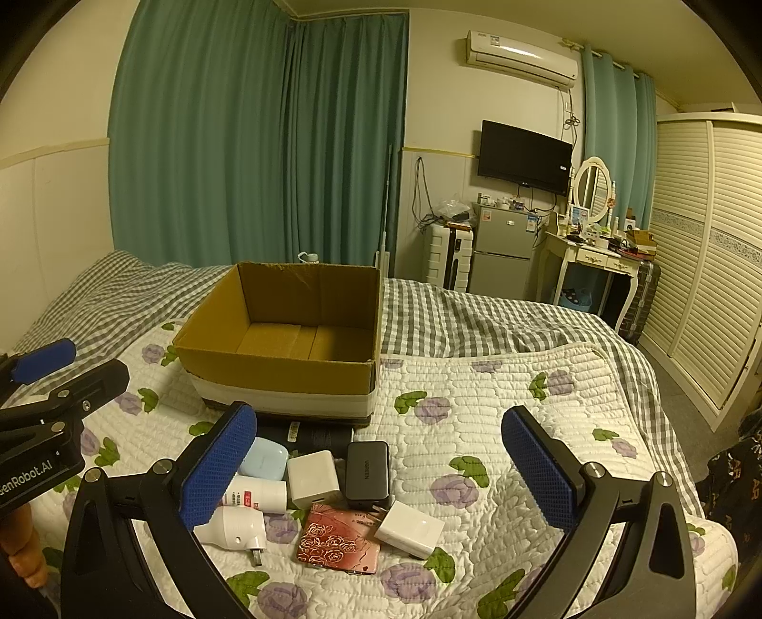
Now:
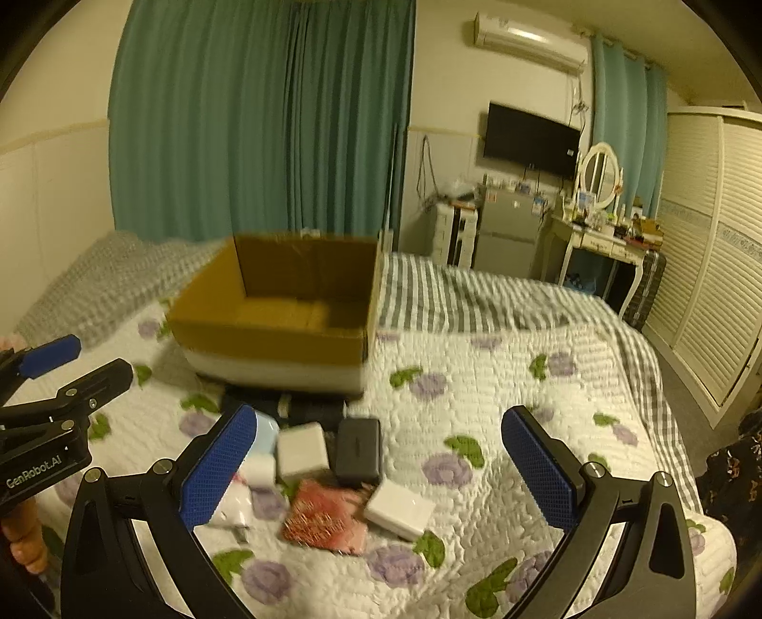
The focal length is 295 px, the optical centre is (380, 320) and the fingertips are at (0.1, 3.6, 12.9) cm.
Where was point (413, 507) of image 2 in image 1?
[422, 526]
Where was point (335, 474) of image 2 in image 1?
[345, 496]
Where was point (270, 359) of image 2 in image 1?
[279, 387]
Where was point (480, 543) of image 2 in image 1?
[488, 557]
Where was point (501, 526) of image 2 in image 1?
[508, 541]
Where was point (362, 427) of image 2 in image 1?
[370, 450]
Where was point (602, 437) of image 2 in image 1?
[602, 451]
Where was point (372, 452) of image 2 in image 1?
[380, 474]
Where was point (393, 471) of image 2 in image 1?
[402, 493]
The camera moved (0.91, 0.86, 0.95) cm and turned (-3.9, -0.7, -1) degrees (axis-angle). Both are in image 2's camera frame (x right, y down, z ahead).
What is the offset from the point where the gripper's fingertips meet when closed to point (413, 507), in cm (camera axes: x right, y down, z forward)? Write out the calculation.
In image 1: (422, 526)
Lens distortion: too large to triangulate
Depth ≈ 20.7 cm
Right of the camera ≈ 2.7 cm
Down from the camera ≈ 15.5 cm
From the fingertips = (right, down, depth) - fingertips = (2.7, 15.5, 20.7) - (0.1, 3.6, 12.9) = (2.6, 11.9, 7.8) cm
Between the fingers? no
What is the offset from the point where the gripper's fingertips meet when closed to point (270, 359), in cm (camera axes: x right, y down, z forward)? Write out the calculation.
In image 1: (279, 387)
Lens distortion: small
With the camera's turn undone = (279, 387) rotated by (3.9, 0.7, 1) degrees = (283, 364)
Disparity in x = 283 - 270 = 13 px
Pixels from centre = 283 - 380 = -97 px
Depth = (focal length × move right - pixels from centre × move ahead) / disparity = (295 × 0.91 - (-97) × 0.95) / 13 = (268.45 - (-92.15)) / 13 = 360.6 / 13 = 27.7 cm
Right of the camera ≈ -10.9 cm
Down from the camera ≈ 3.9 cm
From the fingertips = (right, down, depth) - fingertips = (-10.9, 3.9, 27.7) - (0.1, 3.6, 12.9) = (-11.0, 0.3, 14.8) cm
Between the fingers? no
